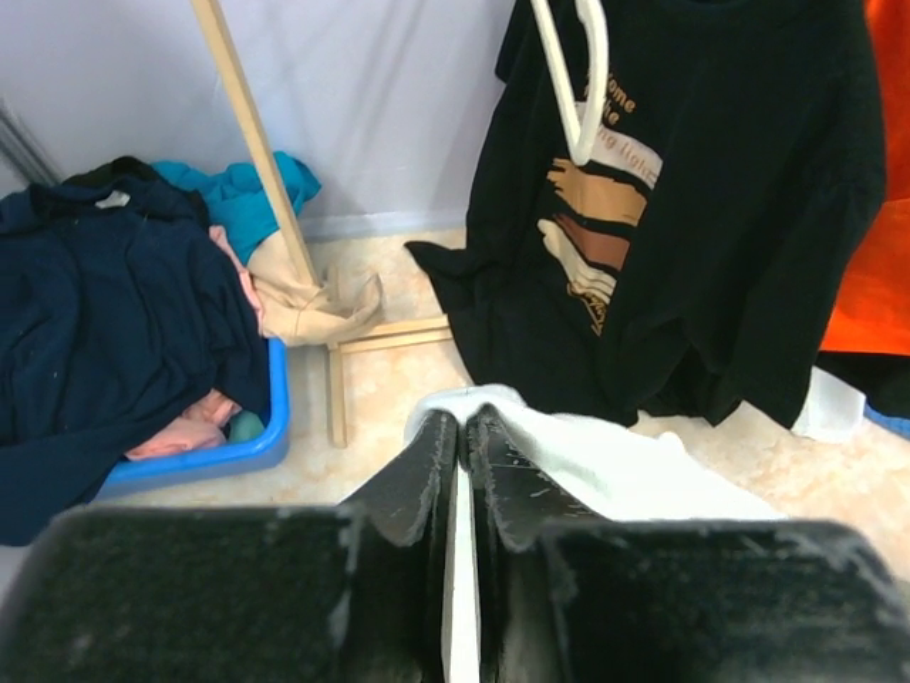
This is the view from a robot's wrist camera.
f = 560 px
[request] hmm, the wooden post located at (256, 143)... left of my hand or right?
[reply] My answer: left.
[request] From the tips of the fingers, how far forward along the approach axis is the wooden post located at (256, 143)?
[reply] 31.7 cm more.
